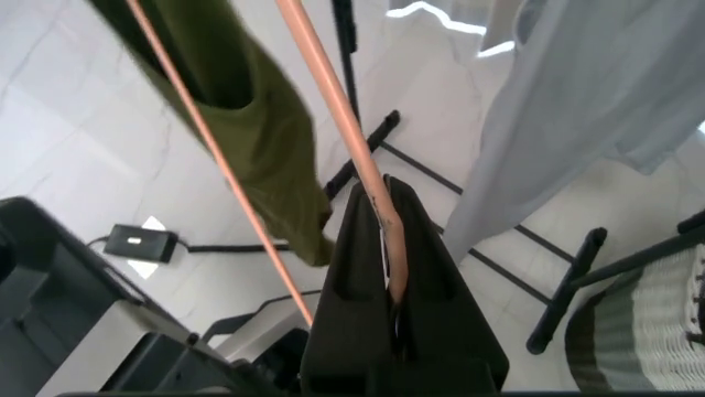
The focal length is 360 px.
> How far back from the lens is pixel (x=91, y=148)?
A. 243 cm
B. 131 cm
B
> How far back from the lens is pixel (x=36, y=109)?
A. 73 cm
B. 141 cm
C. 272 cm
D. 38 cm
B
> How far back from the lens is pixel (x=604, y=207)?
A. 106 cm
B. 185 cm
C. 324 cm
A
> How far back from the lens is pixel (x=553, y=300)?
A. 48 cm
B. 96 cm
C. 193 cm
B
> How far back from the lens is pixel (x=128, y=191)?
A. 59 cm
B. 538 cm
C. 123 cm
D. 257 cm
C
